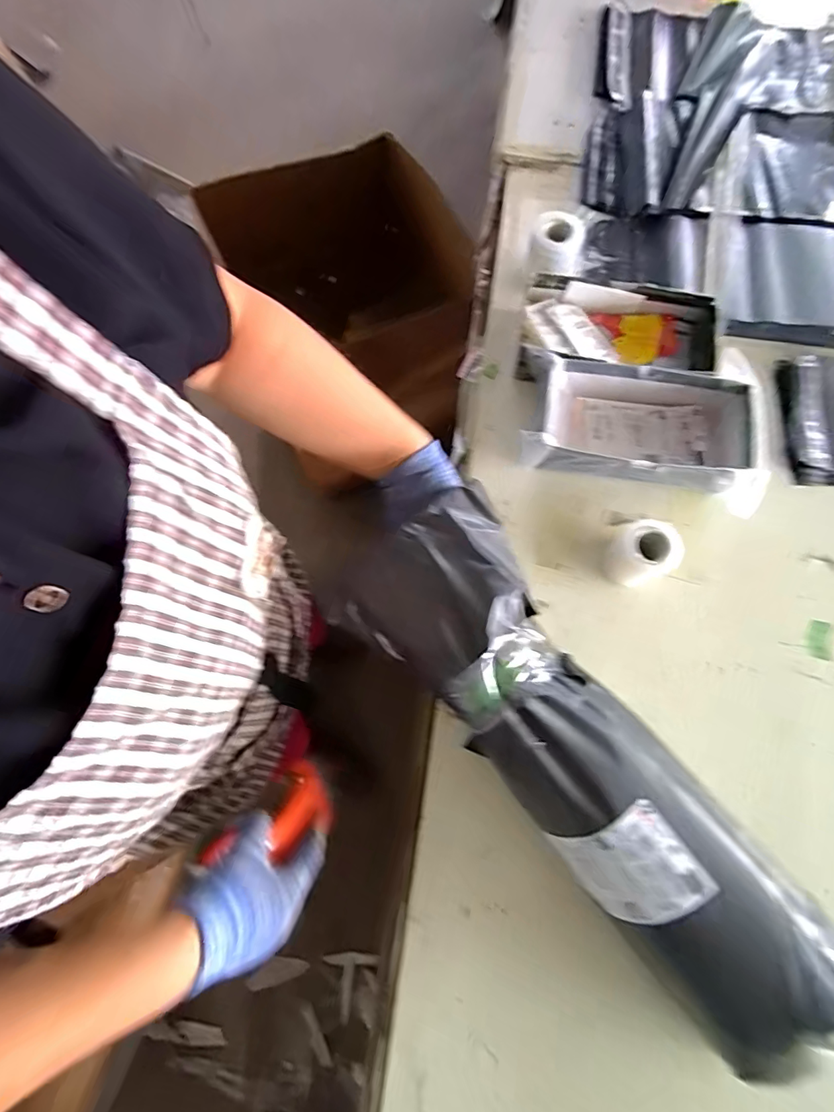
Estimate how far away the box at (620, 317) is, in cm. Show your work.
Edge pixels: (524, 312), (715, 334)
Physical span ~ 22.6 cm
Span in the image = sqrt((715 - 524)**2 + (334 - 312)**2) = 192 px
Focal length ~ 480 px
Distance = focal length * physical span / span in the image = 480 * 22.6 / 192 = 56.5 cm
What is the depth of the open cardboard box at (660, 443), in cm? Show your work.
Edge pixels: (521, 432), (765, 458)
Physical span ~ 27.5 cm
Span in the image = sqrt((765 - 521)**2 + (458 - 432)**2) = 245 px
Distance = focal length * physical span / span in the image = 480 * 27.5 / 245 = 53.9 cm
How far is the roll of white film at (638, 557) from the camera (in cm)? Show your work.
Edge pixels: (603, 553), (684, 553)
Physical span ~ 8.4 cm
Span in the image = 684 - 603 = 81 px
Distance = focal length * physical span / span in the image = 480 * 8.4 / 81 = 49.8 cm
